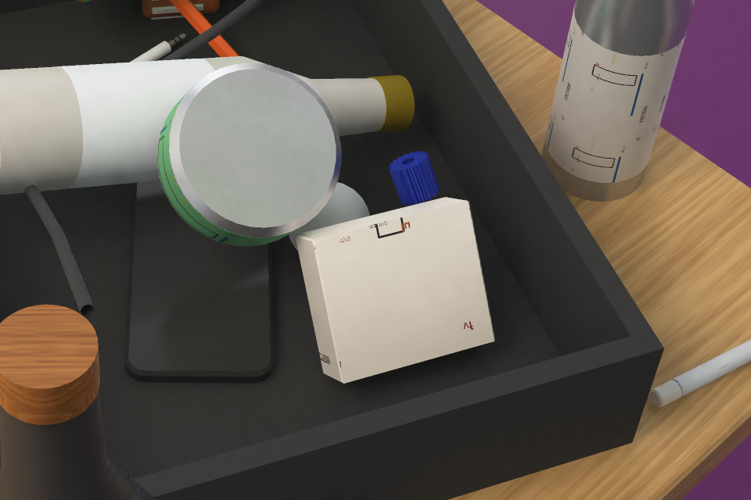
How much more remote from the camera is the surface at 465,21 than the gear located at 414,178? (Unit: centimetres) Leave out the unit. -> 18.3
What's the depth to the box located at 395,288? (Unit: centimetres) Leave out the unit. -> 84.8
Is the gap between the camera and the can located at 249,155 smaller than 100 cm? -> Yep.
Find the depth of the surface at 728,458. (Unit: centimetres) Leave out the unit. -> 200.9
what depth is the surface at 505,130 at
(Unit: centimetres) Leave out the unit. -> 89.2
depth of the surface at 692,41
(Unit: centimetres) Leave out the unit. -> 247.9
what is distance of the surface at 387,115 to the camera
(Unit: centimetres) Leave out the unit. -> 93.8
